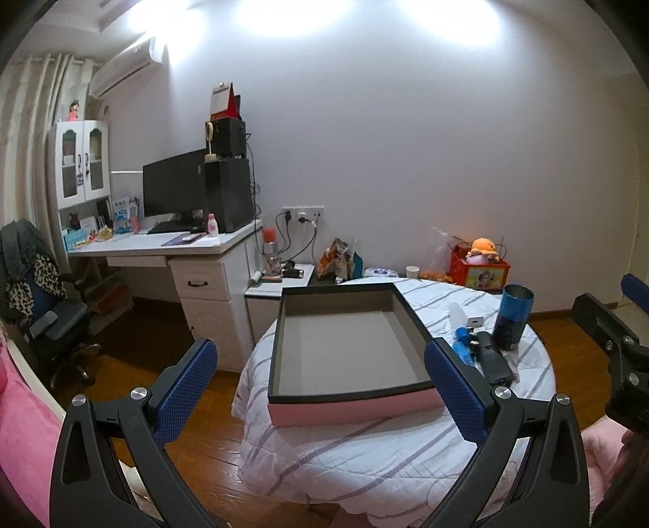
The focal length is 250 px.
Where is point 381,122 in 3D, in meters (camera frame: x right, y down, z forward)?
(0.339, -0.769, 1.143)

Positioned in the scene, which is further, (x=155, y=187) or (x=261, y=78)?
(x=155, y=187)

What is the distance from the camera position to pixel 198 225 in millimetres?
1248

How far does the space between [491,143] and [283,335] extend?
1.507 meters

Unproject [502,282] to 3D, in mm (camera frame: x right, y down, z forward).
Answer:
(1051, 88, 1139)

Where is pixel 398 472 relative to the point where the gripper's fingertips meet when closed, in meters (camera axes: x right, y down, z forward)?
(0.086, 0.183, 0.057)

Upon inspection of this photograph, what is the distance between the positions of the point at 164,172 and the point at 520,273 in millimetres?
2403

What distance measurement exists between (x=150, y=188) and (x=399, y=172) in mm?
1517

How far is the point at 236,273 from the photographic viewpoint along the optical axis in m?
1.118

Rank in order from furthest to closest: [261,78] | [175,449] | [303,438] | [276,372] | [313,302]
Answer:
[261,78] → [175,449] → [313,302] → [276,372] → [303,438]

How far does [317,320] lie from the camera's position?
0.476 metres

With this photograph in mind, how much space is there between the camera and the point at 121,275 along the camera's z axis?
1732mm

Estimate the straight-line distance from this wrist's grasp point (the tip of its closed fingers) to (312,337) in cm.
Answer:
30.9

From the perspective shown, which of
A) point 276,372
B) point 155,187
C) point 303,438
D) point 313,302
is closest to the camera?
point 303,438

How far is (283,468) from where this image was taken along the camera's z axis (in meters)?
0.227

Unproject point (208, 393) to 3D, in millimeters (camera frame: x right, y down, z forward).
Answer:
(-558, 639, 1064)

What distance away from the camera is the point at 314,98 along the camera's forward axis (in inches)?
44.85

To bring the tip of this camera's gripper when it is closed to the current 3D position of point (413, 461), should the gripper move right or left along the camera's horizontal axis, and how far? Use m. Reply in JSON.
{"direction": "right", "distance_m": 0.104}

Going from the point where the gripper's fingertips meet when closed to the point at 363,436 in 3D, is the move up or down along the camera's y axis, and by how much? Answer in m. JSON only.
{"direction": "down", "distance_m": 0.162}

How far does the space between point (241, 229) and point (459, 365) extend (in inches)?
48.32

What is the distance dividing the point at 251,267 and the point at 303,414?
1.098 metres

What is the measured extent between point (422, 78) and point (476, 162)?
56.4 centimetres

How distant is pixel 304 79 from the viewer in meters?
1.103

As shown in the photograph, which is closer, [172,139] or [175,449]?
[175,449]

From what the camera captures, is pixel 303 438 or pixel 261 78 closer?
pixel 303 438

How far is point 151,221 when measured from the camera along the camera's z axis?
149.2 cm

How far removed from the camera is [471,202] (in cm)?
121.1
